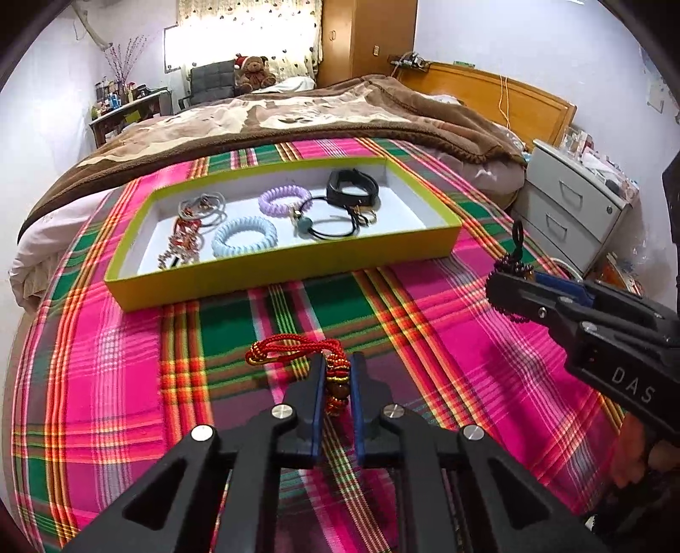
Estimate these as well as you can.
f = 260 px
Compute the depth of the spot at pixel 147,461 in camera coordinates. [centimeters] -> The camera is 9.2 cm from the spot at pixel 147,461.
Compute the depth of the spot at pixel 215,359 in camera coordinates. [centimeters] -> The camera is 14.2 cm from the spot at pixel 215,359.
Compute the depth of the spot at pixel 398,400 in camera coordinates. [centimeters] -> The camera is 13.2 cm from the spot at pixel 398,400.
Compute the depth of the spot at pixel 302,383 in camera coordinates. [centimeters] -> The camera is 9.8 cm from the spot at pixel 302,383.
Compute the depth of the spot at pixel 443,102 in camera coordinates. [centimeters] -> The camera is 82.2 cm from the spot at pixel 443,102.
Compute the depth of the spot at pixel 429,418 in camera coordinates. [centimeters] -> The camera is 12.4 cm from the spot at pixel 429,418.
